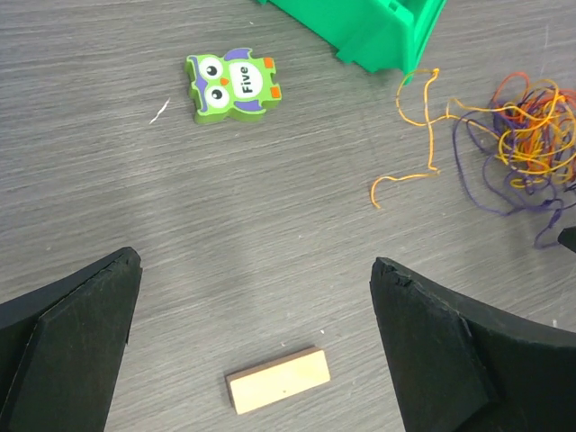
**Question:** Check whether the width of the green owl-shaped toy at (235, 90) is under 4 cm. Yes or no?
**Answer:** No.

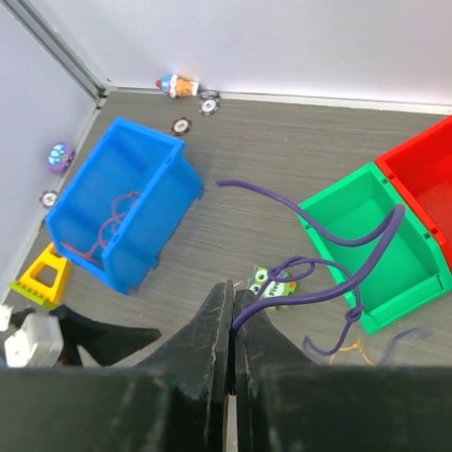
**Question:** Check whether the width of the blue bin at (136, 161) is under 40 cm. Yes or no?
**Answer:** Yes.

